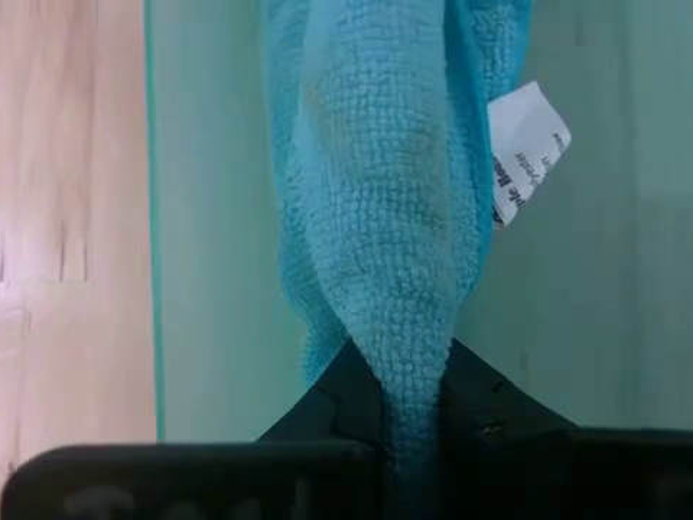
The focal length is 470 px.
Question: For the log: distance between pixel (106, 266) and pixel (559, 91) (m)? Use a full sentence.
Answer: The distance of pixel (106, 266) from pixel (559, 91) is about 0.145 metres.

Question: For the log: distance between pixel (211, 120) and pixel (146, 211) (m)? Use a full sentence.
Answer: The distance of pixel (211, 120) from pixel (146, 211) is about 0.035 metres.

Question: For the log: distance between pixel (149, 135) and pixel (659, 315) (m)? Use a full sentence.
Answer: The distance of pixel (149, 135) from pixel (659, 315) is about 0.155 metres.

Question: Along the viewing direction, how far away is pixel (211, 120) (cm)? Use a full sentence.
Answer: The z-distance from the camera to pixel (211, 120) is 14.5 centimetres.

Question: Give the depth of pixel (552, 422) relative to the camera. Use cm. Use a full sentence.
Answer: In camera coordinates, pixel (552, 422) has a depth of 6.2 centimetres.

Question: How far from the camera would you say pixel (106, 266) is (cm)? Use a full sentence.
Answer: The estimated depth of pixel (106, 266) from the camera is 14.8 centimetres.

